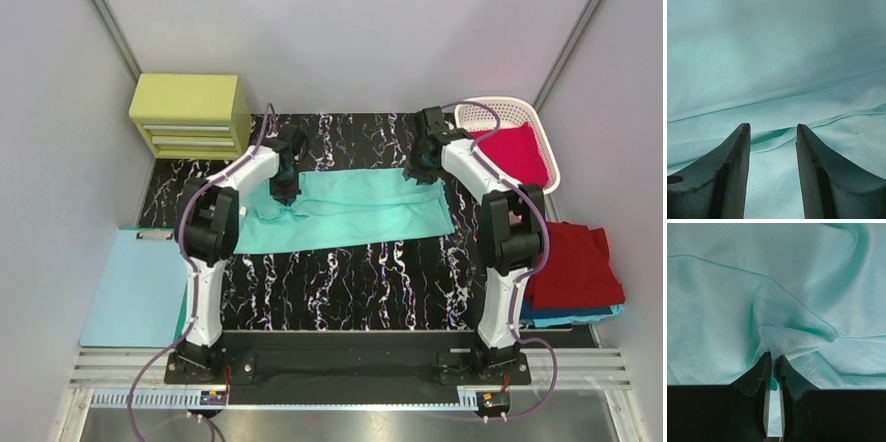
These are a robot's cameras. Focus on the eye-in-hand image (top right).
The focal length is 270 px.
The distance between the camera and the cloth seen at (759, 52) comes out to 20.8 cm.
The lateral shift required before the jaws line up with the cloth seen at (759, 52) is 1.0 cm to the left.
